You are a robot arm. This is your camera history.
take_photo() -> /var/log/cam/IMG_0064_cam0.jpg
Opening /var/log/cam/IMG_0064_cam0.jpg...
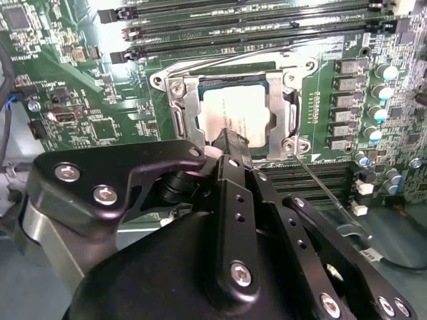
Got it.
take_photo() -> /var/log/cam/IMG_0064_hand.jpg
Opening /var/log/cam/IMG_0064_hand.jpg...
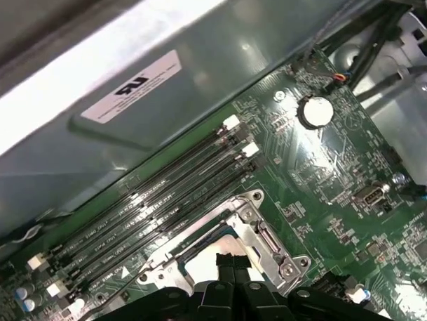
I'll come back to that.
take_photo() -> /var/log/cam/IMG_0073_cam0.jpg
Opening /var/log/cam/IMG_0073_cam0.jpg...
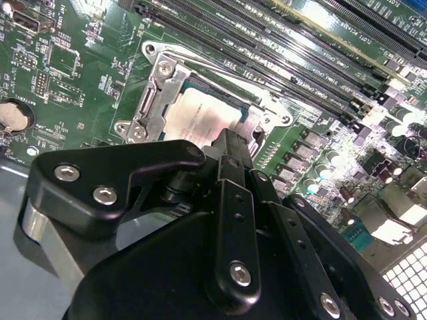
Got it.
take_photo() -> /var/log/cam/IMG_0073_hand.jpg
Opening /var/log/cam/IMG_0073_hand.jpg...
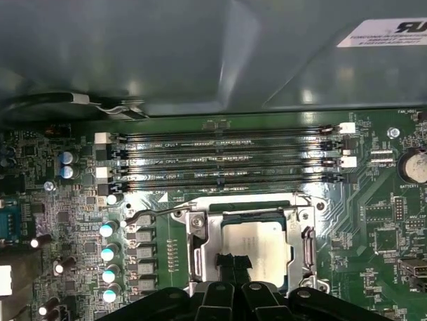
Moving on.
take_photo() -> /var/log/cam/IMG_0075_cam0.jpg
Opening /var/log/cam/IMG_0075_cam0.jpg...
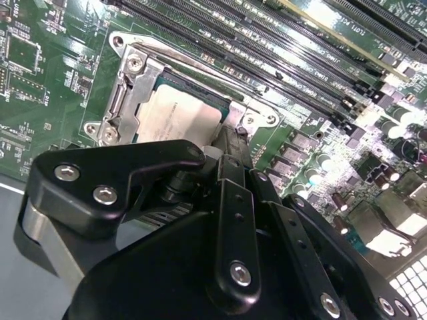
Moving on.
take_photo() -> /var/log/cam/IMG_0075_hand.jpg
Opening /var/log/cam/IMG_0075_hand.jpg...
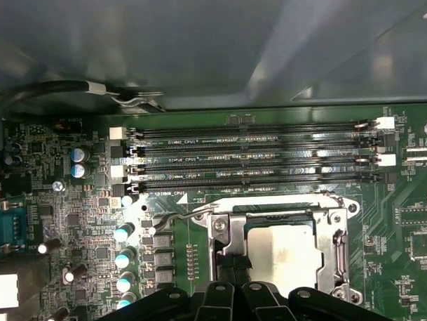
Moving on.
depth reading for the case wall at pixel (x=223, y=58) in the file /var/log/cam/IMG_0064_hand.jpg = 10.8 centimetres
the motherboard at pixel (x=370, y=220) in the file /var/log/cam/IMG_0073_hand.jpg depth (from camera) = 18.7 centimetres
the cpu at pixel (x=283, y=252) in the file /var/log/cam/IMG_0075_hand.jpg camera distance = 16.2 centimetres
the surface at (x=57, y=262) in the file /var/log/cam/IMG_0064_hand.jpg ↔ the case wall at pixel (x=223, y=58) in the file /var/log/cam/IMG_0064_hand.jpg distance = 16.2 centimetres
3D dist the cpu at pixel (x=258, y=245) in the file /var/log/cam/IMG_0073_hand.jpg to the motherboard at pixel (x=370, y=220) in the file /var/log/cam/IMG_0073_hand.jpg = 8.0 centimetres
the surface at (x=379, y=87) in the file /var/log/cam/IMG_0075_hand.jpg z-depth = 13.9 centimetres
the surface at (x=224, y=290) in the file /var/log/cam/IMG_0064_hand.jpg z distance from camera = 10.9 centimetres
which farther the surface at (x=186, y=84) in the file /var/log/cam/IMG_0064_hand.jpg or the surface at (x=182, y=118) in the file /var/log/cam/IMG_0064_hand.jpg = The surface at (x=182, y=118) in the file /var/log/cam/IMG_0064_hand.jpg
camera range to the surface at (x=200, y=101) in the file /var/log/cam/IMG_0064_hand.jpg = 14.9 centimetres
